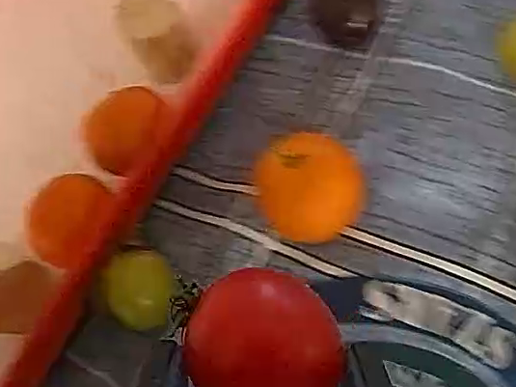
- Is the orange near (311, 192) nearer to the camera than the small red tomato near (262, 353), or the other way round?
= small red tomato
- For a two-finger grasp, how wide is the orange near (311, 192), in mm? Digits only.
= 35
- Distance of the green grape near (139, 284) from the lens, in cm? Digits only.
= 19.8
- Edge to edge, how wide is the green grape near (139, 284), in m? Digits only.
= 0.027
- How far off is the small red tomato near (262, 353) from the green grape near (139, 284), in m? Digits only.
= 0.099
